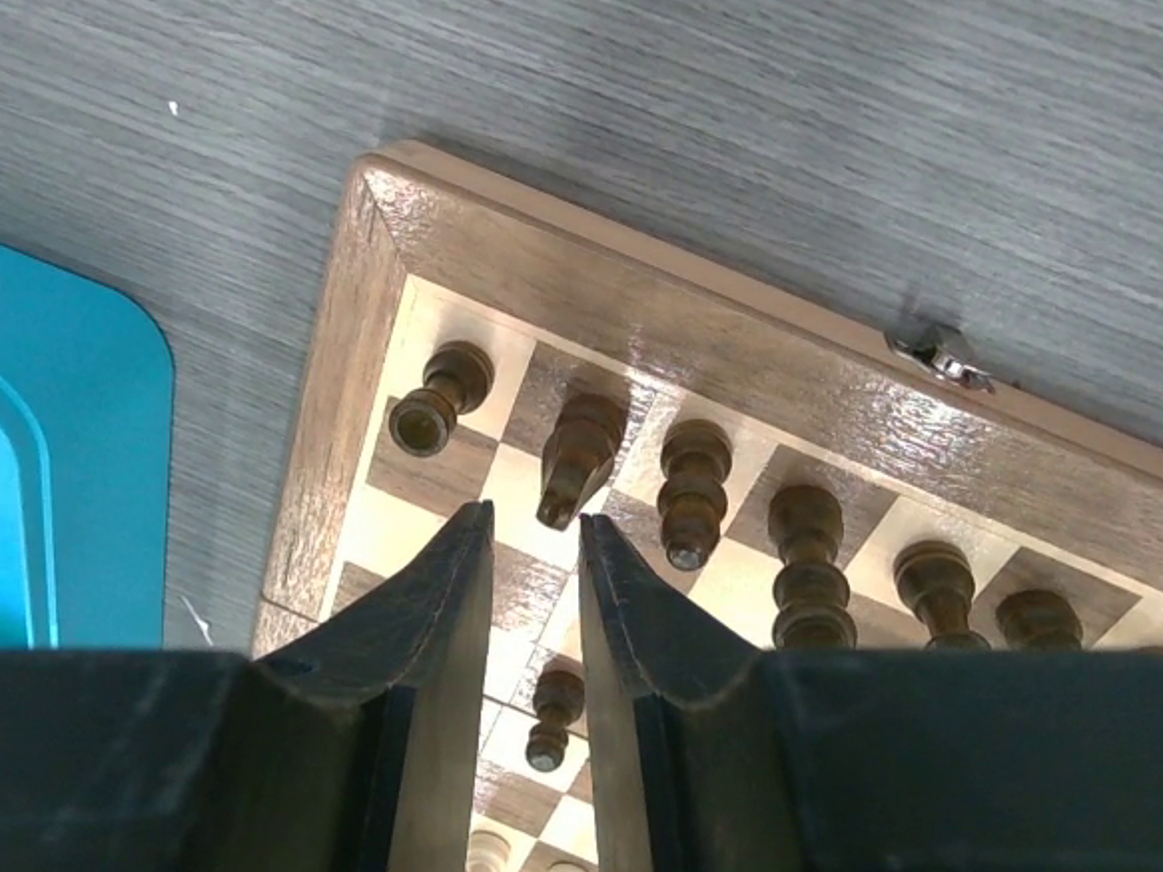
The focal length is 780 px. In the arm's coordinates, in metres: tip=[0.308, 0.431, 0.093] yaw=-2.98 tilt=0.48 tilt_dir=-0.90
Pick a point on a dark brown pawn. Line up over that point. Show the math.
Dark brown pawn: at (457, 372)
Spot straight below the gripper: (553, 482)
Error right in the picture ~ -0.027 m
Error up in the picture ~ 0.015 m
Picture right, in the arm's axes = (cos(yaw), sin(yaw)) = (cos(-2.98), sin(-2.98)) = (-0.987, -0.161)
Picture up, in the arm's axes = (-sin(yaw), cos(yaw)) = (0.161, -0.987)
Move = error right * picture right + error up * picture up = -0.027 * (-0.987, -0.161) + 0.015 * (0.161, -0.987) = (0.029, -0.010) m
New position = tip + move = (0.308, 0.431) + (0.029, -0.010) = (0.337, 0.421) m
Distance to move = sqrt(0.029**2 + (-0.010)**2) = 0.031 m
Already lined up (within 0.02 m)? 0.031 >= 0.02, so no
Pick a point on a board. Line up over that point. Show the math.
Board: at (449, 252)
Spot straight below the gripper: (553, 482)
Error right in the picture ~ -0.032 m
Error up in the picture ~ 0.040 m
Picture right, in the arm's axes = (cos(yaw), sin(yaw)) = (cos(-2.98), sin(-2.98)) = (-0.987, -0.161)
Picture up, in the arm's axes = (-sin(yaw), cos(yaw)) = (0.161, -0.987)
Move = error right * picture right + error up * picture up = -0.032 * (-0.987, -0.161) + 0.040 * (0.161, -0.987) = (0.038, -0.034) m
New position = tip + move = (0.308, 0.431) + (0.038, -0.034) = (0.346, 0.397) m
Distance to move = sqrt(0.038**2 + (-0.034)**2) = 0.051 m
Already lined up (within 0.02 m)? 0.051 >= 0.02, so no
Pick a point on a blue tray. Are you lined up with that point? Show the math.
Blue tray: at (36, 370)
Spot straight below the gripper: (553, 482)
Error right in the picture ~ -0.139 m
Error up in the picture ~ 0.006 m
Picture right, in the arm's axes = (cos(yaw), sin(yaw)) = (cos(-2.98), sin(-2.98)) = (-0.987, -0.161)
Picture up, in the arm's axes = (-sin(yaw), cos(yaw)) = (0.161, -0.987)
Move = error right * picture right + error up * picture up = -0.139 * (-0.987, -0.161) + 0.006 * (0.161, -0.987) = (0.138, 0.016) m
New position = tip + move = (0.308, 0.431) + (0.138, 0.016) = (0.446, 0.447) m
Distance to move = sqrt(0.138**2 + 0.016**2) = 0.139 m
Lined up (within 0.02 m)? 0.139 >= 0.02, so no
